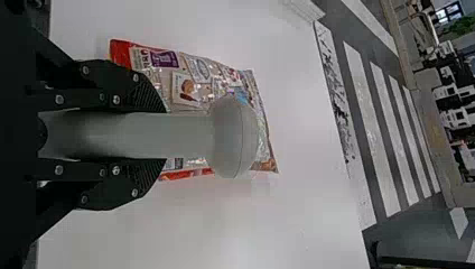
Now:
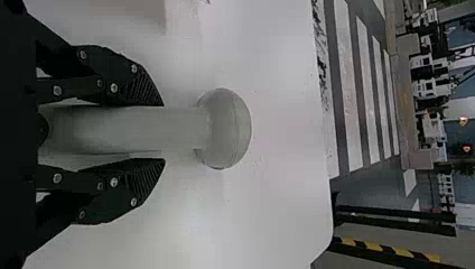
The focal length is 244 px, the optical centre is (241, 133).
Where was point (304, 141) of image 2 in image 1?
[342, 232]
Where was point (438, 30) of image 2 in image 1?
[457, 60]
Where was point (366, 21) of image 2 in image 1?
[380, 63]
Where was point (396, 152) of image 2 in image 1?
[436, 190]
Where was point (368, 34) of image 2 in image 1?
[383, 74]
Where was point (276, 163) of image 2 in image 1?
[323, 257]
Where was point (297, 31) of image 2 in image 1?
[326, 142]
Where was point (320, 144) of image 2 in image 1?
[356, 228]
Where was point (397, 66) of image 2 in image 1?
[420, 100]
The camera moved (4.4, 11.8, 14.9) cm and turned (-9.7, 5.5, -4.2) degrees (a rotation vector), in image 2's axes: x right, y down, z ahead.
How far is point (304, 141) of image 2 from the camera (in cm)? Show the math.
Same point in image 1: (342, 232)
Lens distortion: small
Without the rotation = (342, 232) rotated by (9.7, -5.5, 4.2) degrees = (306, 190)
Disparity in y = 190 − 141 = 49 px
Pixels from centre = 190 − 133 = 57 px
Depth = (focal length × move down − pixels from centre × move ahead) / disparity = (244 × 11.8 − 57 × 14.9) / 49 = (2879.2 − 849.3) / 49 = 2029.9 / 49 = 41.4 cm
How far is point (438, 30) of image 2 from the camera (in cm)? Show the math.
Same point in image 1: (457, 60)
Lens distortion: small
Without the rotation = (457, 60) rotated by (9.7, -5.5, 4.2) degrees = (435, 35)
Disparity in y = 35 − 30 = 5 px, too small to triangulate
Estimated depth ≈ 736.5 cm
